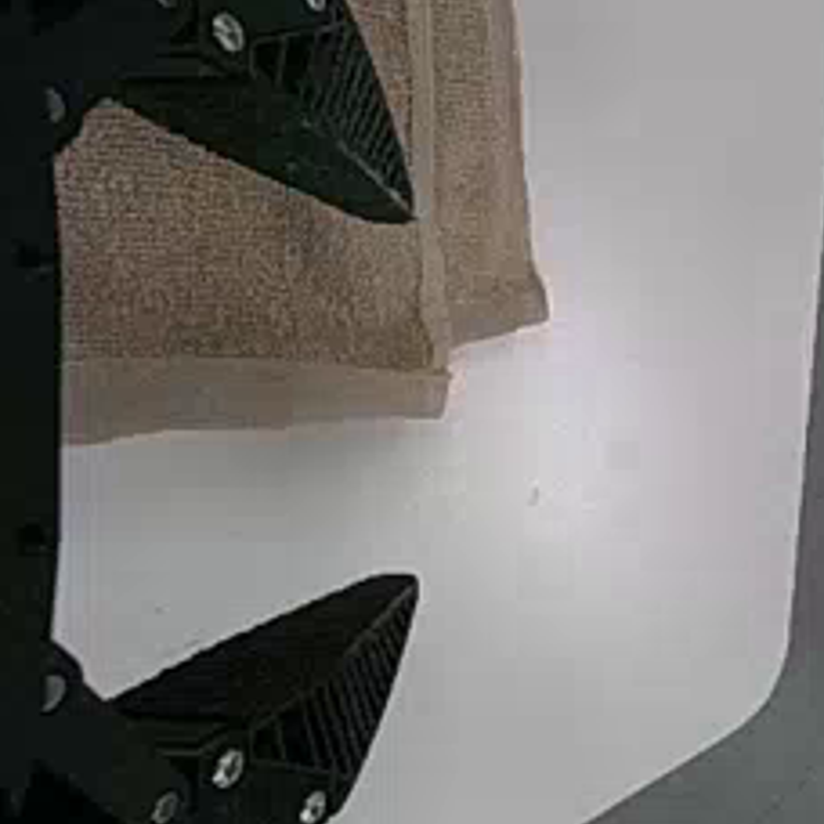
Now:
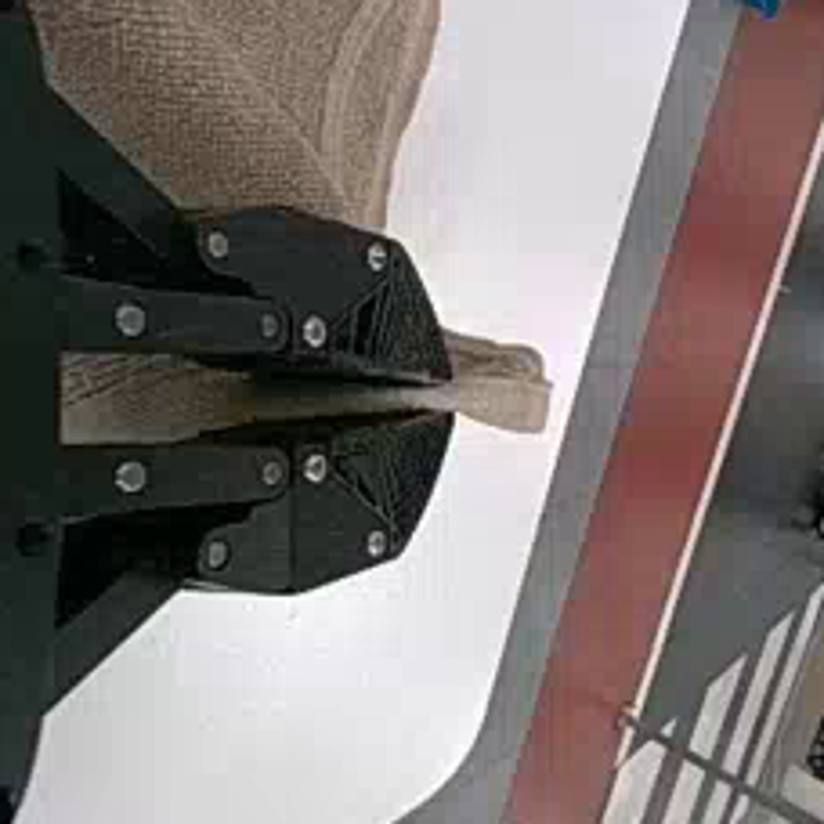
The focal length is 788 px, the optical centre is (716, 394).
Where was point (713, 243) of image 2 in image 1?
out of view
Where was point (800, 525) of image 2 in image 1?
out of view
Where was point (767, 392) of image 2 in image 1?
out of view
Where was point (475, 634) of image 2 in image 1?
[748, 549]
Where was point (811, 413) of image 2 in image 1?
out of view
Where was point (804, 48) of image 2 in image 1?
out of view
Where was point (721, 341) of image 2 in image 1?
out of view
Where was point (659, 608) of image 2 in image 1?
out of view
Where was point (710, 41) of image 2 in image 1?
out of view
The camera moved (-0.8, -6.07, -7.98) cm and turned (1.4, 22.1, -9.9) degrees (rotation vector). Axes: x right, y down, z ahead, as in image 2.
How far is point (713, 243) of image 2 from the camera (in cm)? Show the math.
In image 1: out of view, so can't triangulate
Estimated depth ≈ 239.3 cm
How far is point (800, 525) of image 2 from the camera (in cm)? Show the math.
In image 1: out of view, so can't triangulate
Estimated depth ≈ 498.9 cm
